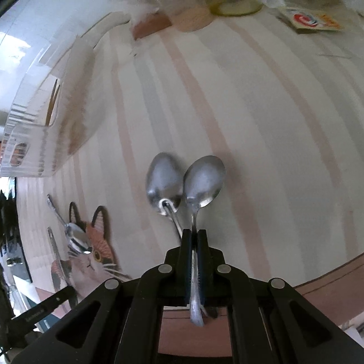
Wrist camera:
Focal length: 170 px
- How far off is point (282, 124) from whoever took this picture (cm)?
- around 10.1 centimetres
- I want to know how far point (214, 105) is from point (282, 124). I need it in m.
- around 0.053 metres
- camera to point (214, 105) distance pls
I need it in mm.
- around 123 millimetres
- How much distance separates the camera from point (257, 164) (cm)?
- around 10.6 centimetres
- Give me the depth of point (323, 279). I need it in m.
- around 0.076 metres
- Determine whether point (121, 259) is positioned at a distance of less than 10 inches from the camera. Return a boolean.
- true
